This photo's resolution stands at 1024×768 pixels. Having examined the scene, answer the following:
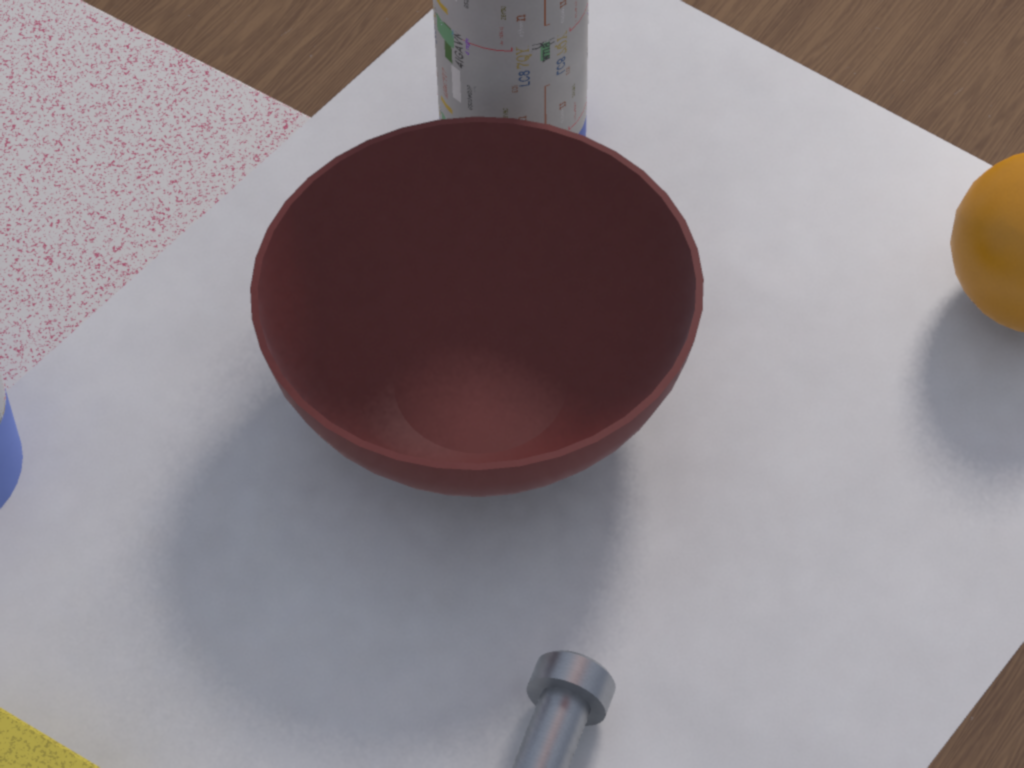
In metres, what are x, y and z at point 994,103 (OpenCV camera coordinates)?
(0.402, -0.234, 2.107)

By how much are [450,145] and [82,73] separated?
0.205m

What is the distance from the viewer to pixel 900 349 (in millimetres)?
1049

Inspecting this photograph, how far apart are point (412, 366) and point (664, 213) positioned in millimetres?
123

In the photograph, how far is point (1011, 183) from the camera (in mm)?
1014

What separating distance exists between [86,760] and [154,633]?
8.2 centimetres

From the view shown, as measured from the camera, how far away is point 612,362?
3.385ft

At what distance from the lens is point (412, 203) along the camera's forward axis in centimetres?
105.2

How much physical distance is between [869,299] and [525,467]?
8.11 inches

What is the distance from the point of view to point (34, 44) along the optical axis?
116.2 centimetres

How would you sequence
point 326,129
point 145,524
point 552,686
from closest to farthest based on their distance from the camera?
point 552,686 → point 145,524 → point 326,129

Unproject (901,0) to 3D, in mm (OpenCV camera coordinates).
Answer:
(336, -331, 2181)

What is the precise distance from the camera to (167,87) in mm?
1144

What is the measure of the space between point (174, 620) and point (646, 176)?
10.12 inches

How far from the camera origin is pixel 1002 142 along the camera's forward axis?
208.1 cm

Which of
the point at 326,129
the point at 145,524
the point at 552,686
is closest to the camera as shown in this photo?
the point at 552,686

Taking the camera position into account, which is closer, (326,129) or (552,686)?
(552,686)

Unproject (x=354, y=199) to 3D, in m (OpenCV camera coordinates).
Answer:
(-0.065, -0.076, 1.039)

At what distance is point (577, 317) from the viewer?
1.050 metres

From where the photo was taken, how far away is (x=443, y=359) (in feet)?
3.424

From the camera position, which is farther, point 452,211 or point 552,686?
point 452,211

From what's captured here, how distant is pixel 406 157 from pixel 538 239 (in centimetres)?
6.6
